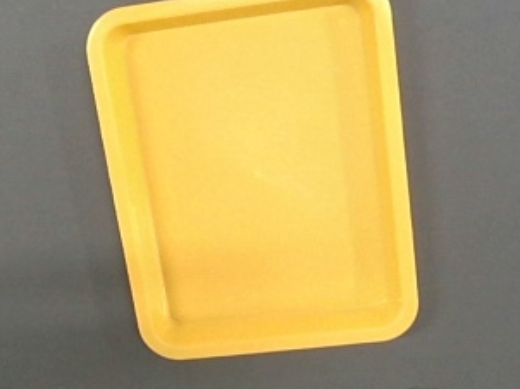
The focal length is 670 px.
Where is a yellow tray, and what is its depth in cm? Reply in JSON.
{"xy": [247, 104], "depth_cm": 61.0}
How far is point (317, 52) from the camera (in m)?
0.594
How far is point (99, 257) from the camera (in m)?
0.659
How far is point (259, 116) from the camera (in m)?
0.611
